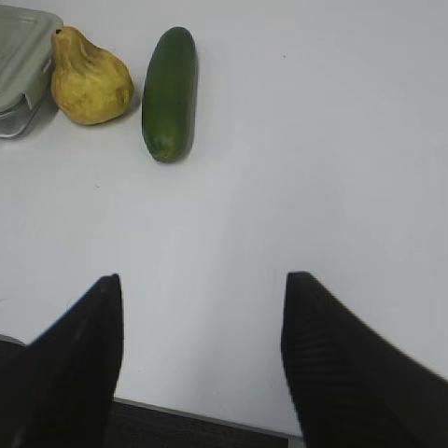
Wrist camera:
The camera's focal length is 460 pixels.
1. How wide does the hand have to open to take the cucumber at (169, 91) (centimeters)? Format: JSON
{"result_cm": 4.7}
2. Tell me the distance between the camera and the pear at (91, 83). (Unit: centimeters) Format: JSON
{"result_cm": 40.7}
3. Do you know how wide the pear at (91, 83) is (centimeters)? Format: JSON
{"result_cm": 6.8}
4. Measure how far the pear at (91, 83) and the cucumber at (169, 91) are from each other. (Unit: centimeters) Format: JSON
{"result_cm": 6.9}
